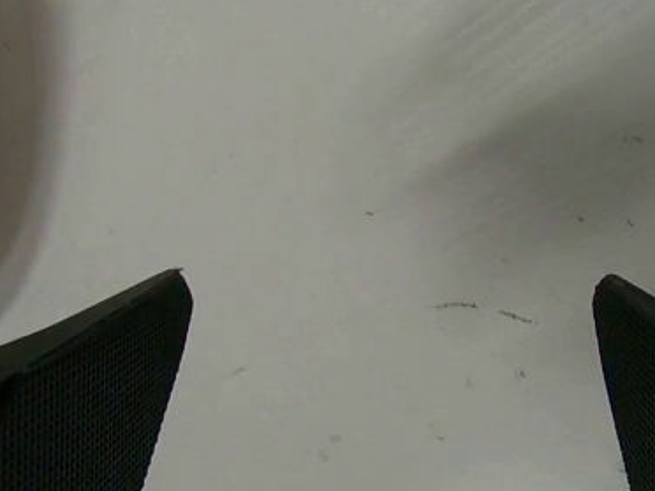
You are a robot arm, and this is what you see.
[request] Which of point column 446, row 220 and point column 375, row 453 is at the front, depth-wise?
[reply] point column 446, row 220
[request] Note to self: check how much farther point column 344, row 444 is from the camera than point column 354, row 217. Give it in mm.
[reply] 71 millimetres
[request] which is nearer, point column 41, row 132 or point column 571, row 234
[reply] point column 571, row 234
